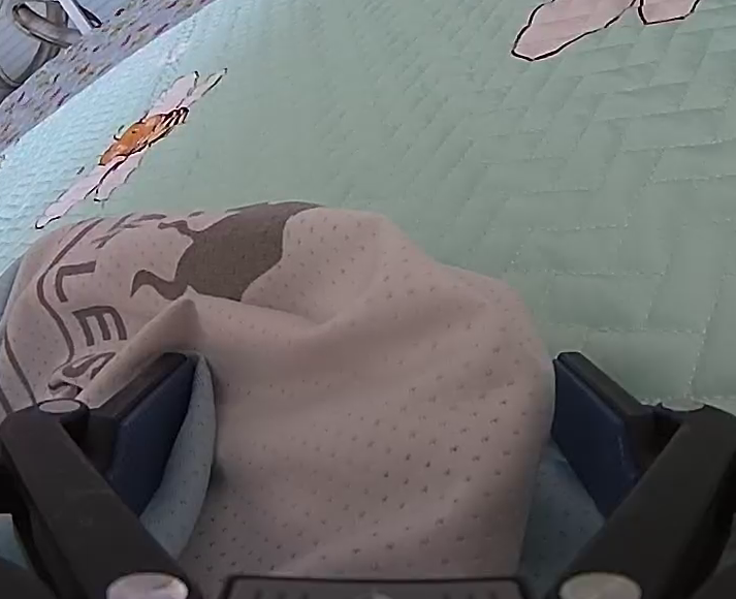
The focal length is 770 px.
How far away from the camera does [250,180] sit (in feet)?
1.128

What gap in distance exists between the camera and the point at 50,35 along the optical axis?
2307 millimetres

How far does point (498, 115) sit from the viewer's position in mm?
257

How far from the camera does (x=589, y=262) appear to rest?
0.177 meters

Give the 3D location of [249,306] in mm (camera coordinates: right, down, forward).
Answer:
(-20, 1, 128)

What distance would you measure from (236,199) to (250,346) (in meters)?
0.225

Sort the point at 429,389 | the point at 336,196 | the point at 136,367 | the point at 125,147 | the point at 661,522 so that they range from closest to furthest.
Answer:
the point at 661,522
the point at 429,389
the point at 136,367
the point at 336,196
the point at 125,147

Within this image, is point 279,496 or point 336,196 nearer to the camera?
point 279,496

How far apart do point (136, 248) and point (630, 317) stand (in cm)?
10.3

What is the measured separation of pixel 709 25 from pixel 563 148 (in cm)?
6.6

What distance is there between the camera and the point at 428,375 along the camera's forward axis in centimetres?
10.4

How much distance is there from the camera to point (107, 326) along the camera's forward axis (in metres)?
0.151

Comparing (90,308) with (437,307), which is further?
(90,308)

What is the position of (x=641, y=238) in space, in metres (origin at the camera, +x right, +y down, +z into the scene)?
(0.064, -0.013, 0.172)

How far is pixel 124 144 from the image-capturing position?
1.832ft

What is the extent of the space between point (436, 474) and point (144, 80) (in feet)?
2.263

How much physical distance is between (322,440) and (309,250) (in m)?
0.033

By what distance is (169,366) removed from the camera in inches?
4.72

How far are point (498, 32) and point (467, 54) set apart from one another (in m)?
0.016

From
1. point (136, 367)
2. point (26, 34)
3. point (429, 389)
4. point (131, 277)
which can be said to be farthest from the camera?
point (26, 34)

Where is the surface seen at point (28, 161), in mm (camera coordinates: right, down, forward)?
(-361, -137, 753)

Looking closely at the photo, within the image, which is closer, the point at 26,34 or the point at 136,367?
the point at 136,367

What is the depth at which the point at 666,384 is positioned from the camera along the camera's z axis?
0.140 m
